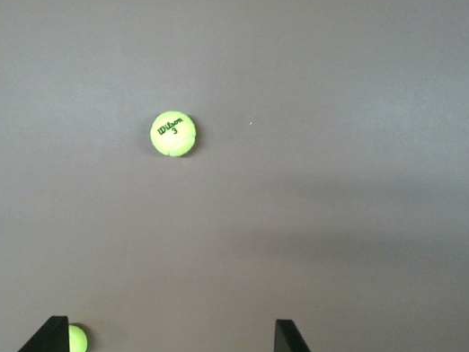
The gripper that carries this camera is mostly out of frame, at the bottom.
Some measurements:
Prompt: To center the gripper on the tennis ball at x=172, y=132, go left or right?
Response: Left

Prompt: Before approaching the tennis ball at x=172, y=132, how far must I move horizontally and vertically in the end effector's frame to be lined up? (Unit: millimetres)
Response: Left: 23 mm, then up: 141 mm

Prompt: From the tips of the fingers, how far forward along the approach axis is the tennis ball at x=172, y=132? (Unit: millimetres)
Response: 359 mm

